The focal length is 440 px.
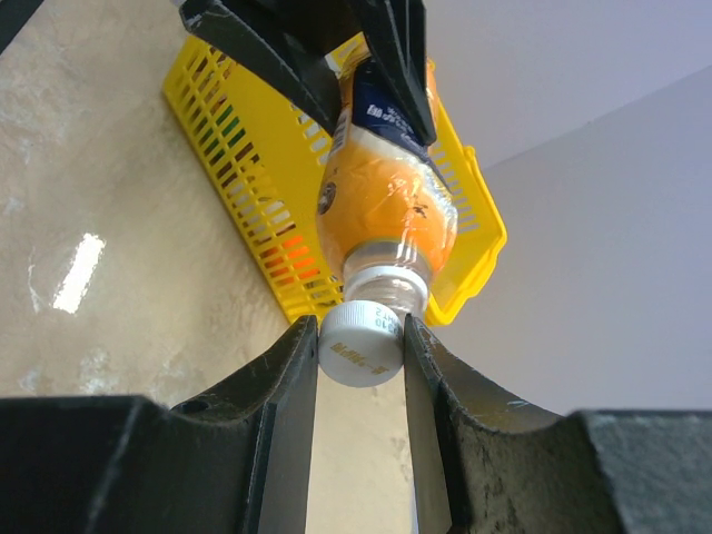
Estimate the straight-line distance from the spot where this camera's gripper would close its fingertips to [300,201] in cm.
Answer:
35.8

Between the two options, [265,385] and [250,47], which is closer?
[265,385]

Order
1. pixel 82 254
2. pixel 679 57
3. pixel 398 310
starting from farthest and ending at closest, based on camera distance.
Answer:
pixel 679 57, pixel 82 254, pixel 398 310

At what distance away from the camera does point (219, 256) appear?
0.56 metres

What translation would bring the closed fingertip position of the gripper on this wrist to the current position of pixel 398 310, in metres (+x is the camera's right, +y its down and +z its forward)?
(0.013, -0.005, 0.005)

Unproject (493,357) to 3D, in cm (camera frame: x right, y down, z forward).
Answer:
(21.6, 14.1, 73.4)

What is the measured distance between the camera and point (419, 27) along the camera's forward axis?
237 mm

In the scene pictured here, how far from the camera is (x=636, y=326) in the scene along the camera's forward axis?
23.82 inches

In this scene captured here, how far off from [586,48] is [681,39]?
13.5 cm

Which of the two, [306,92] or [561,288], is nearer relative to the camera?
[306,92]

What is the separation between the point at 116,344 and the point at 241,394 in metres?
0.42

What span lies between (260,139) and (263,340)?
9.94 inches

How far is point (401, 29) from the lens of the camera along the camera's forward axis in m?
0.22

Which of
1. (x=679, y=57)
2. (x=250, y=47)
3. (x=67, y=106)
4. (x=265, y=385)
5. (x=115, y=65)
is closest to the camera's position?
(x=265, y=385)

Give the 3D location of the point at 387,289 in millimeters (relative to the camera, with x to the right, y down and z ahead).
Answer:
(8, 6, 157)

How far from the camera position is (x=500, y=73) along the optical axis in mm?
737

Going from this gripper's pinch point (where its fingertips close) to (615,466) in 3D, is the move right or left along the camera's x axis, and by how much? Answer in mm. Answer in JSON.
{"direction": "right", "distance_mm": 19}

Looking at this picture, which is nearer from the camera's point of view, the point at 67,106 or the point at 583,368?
the point at 67,106

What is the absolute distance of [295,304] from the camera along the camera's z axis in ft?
1.90

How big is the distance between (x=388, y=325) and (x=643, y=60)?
2.618ft

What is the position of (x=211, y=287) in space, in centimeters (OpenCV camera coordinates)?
(-18.8, 1.7, 53.6)

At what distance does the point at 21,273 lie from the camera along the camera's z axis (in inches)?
15.37

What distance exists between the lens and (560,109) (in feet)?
2.58

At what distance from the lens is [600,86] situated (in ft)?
2.43

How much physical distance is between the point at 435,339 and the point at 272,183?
0.42m

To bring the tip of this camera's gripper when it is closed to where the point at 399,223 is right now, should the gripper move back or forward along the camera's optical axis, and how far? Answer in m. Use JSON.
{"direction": "forward", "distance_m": 0.020}

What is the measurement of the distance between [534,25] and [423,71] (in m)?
0.55
